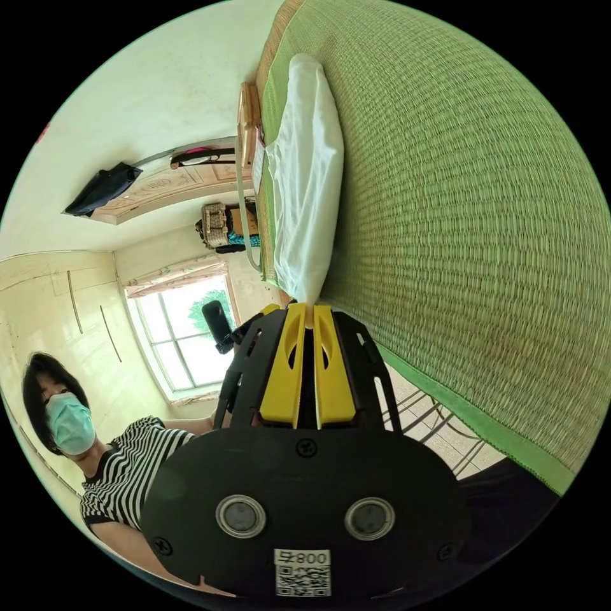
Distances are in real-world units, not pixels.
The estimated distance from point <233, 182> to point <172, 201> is 76cm.
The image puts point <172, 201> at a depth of 149cm.
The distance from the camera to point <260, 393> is 7cm.
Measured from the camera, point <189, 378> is 343cm away.
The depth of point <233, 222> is 215cm.
